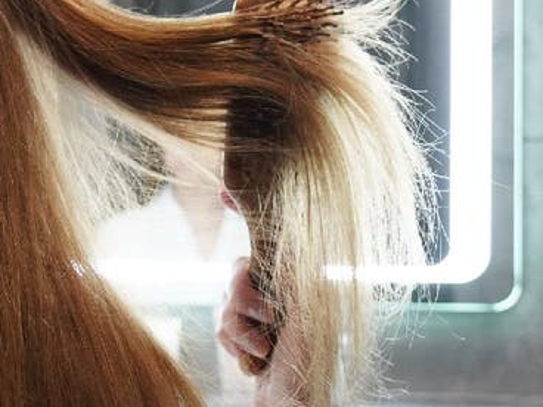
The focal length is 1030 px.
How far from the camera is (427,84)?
122 centimetres

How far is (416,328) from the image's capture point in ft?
4.12

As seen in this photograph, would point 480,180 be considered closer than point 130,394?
No

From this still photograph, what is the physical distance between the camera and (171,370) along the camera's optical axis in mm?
451

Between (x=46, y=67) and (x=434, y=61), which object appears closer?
(x=46, y=67)

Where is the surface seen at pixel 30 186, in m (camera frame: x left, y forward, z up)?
(0.10, 0.43, 0.01)

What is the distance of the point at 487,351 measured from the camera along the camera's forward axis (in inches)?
49.8

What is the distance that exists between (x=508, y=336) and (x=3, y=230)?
3.07ft

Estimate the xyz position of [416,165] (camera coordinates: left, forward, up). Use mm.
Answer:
(-72, 533, 19)

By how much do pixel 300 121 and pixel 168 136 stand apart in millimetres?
63

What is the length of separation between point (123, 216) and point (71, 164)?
65cm

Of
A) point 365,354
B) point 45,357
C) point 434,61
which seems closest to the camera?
point 45,357

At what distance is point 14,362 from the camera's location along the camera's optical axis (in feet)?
1.36

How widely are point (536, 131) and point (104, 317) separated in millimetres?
902

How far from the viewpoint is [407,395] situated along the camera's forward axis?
1.26 metres

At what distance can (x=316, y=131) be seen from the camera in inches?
19.5

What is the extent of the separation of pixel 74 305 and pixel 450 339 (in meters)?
0.90

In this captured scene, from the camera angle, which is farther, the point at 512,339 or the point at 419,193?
the point at 512,339

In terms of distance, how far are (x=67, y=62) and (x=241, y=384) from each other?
0.73m

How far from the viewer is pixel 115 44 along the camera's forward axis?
0.45m

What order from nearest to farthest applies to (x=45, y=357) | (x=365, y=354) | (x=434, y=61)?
(x=45, y=357)
(x=365, y=354)
(x=434, y=61)

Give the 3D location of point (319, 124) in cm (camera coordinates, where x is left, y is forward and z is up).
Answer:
(-2, 49, 4)

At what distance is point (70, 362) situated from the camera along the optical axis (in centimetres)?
42
